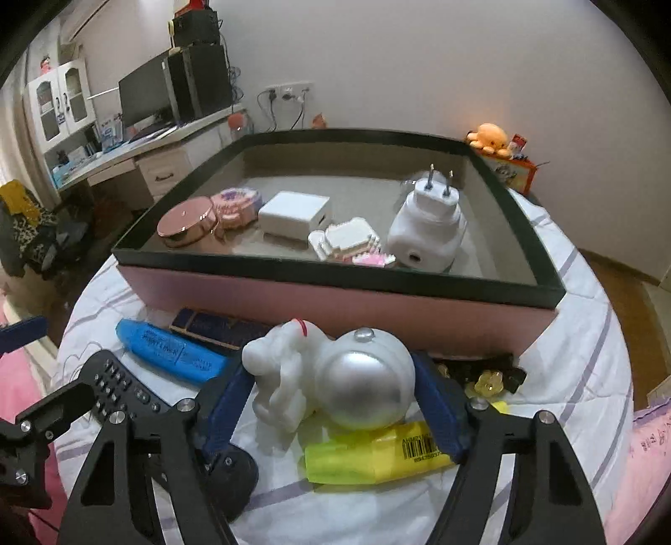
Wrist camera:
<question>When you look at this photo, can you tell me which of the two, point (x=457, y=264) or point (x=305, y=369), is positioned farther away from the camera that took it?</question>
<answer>point (x=457, y=264)</answer>
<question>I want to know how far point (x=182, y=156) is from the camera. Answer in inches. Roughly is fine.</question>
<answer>30 in</answer>
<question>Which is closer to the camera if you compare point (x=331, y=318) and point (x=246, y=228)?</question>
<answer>point (x=331, y=318)</answer>
